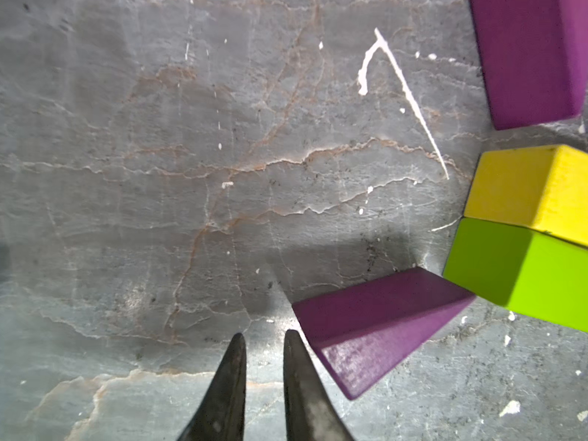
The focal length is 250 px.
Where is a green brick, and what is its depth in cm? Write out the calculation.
Pixel: (536, 274)
Edges: (529, 315), (554, 237)
Span in the image = sqrt((554 - 529)^2 + (315 - 237)^2) = 82 px
Real span ≈ 2.8 cm
Depth = focal length * real span / span in the image = 250 * 2.8 / 82 = 8.5 cm
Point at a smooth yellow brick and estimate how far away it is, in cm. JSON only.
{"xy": [551, 189], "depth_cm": 8.8}
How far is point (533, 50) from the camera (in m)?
0.093
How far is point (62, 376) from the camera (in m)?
0.100
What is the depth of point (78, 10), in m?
0.087
